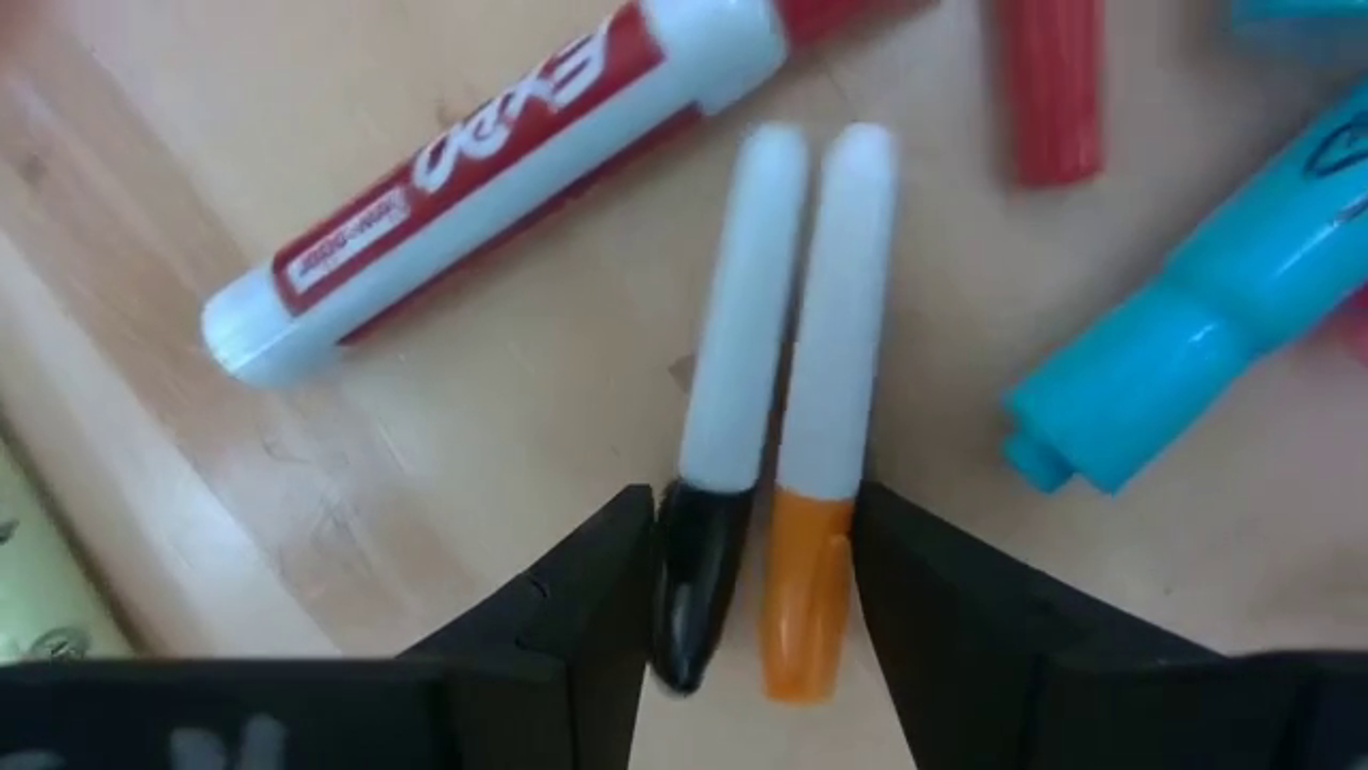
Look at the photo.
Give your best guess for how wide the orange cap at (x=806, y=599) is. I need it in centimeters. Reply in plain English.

From the image, the width of the orange cap at (x=806, y=599) is estimated at 1.2 cm.

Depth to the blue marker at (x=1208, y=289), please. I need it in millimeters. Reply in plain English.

The depth of the blue marker at (x=1208, y=289) is 78 mm.

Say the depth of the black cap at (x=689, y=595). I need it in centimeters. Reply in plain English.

The black cap at (x=689, y=595) appears at a camera distance of 9.9 cm.

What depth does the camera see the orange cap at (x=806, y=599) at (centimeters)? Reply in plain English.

Measured from the camera, the orange cap at (x=806, y=599) is 9.8 cm away.

